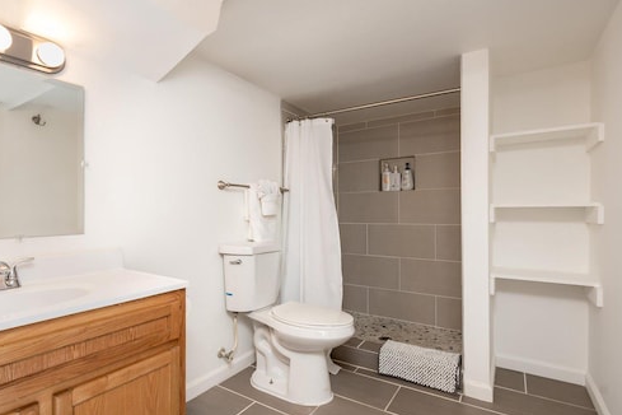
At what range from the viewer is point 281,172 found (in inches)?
113

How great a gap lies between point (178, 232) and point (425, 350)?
6.00 feet

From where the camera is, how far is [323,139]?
2.74 metres

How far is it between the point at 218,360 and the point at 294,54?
199cm

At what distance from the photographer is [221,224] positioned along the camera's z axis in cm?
226

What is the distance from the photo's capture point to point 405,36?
76.9 inches

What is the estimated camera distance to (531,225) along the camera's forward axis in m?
2.56

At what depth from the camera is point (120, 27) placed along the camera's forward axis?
1.38 metres

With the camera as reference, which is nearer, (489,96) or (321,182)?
(489,96)

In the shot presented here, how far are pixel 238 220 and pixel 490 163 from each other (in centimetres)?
166

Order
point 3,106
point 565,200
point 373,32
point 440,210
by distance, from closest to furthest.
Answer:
point 3,106
point 373,32
point 565,200
point 440,210

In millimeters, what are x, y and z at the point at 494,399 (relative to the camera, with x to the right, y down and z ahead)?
(1068, 1136, 2155)

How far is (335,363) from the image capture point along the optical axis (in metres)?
2.55

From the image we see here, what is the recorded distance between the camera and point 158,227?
181cm

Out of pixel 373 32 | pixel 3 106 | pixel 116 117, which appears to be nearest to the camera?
pixel 3 106

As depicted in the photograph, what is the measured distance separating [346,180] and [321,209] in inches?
38.2

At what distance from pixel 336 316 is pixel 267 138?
1.44 meters

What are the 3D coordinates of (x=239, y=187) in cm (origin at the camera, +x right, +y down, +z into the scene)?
(-52, -14, 241)

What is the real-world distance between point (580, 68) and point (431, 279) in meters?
1.84

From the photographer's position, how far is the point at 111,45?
57.3 inches

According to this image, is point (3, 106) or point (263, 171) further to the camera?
point (263, 171)

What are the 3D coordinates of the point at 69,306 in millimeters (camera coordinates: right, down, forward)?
(-744, 302, 989)

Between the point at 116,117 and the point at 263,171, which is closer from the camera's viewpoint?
the point at 116,117
